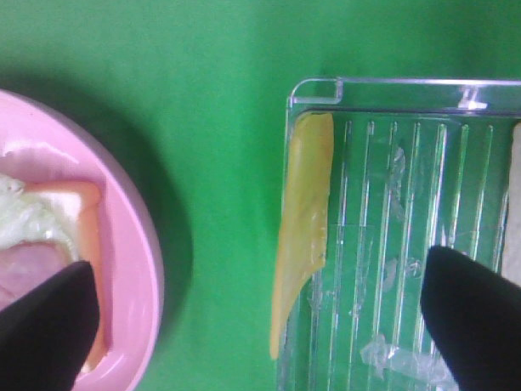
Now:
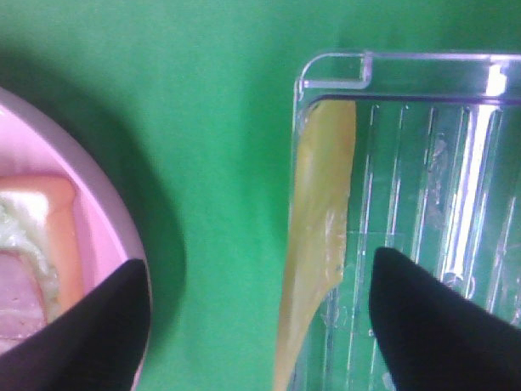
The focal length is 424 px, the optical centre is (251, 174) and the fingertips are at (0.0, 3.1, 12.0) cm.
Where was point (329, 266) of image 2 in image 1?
[313, 253]
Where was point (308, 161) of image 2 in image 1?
[296, 164]
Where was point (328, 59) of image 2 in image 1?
[310, 83]
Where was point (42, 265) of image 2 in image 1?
[73, 253]
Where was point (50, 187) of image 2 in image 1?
[83, 189]
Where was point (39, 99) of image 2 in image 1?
[79, 118]
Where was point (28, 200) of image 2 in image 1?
[64, 199]
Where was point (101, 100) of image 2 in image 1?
[128, 119]
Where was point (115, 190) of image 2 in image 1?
[138, 191]
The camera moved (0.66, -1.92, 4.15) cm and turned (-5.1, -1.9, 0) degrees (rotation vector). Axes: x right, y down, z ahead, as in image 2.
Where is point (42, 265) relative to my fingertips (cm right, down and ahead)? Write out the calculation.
In image 1: (73, 253)
Lens distortion: small
Corrected for the turn = (73, 253) rotated by (5.1, 1.9, 0) degrees = (91, 214)
Shift in y = 214 - 265 = -51 px
Pixels from centre = 214 - 174 = 40 px
Depth = (focal length · move down - pixels from centre · move ahead) / shift = (424 · (-1.92) - 40 · 4.15) / (-51) = (-814.08 - 166) / (-51) = -980.08 / (-51) = 19.2 cm
Right of the camera ≈ -9.3 cm
Down from the camera ≈ 4.1 cm
From the fingertips = (right, down, depth) - fingertips = (-9.3, 4.1, 19.2) - (0.0, 3.1, 12.0) = (-9.3, 1.0, 7.2) cm
Would closing now pinch that exact spot? no
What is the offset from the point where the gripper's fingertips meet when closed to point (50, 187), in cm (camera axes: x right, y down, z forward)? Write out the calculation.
In image 1: (83, 189)
Lens distortion: small
Corrected for the turn = (83, 189) rotated by (5.1, 1.9, 0) degrees = (99, 151)
Shift in x = 99 - 50 = 49 px
Pixels from centre = 99 - 251 = -152 px
Depth = (focal length · move right - pixels from centre · move ahead) / shift = (424 · 0.66 - (-152) · 4.15) / 49 = (279.84 - (-630.8)) / 49 = 910.64 / 49 = 18.6 cm
Right of the camera = (x - centre x) · depth / focal length = (50 - 251) · 18.6 / 424 = -8.8 cm
Down from the camera = (y - centre y) · depth / focal length = (187 - 174) · 18.6 / 424 = 0.6 cm
From the fingertips = (right, down, depth) - fingertips = (-8.8, 0.6, 18.6) - (0.0, 3.1, 12.0) = (-8.8, -2.5, 6.6) cm
Would closing now pinch that exact spot? no
